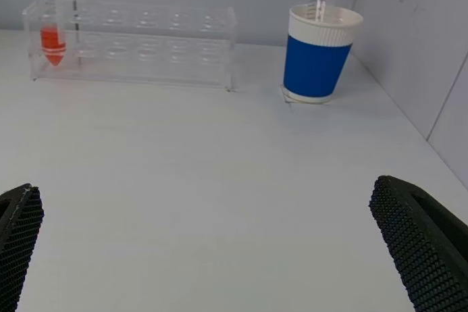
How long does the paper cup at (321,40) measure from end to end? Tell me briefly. Around 107 mm long.
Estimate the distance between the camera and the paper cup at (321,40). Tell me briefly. 450 mm from the camera.
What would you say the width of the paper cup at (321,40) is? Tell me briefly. About 62 mm.
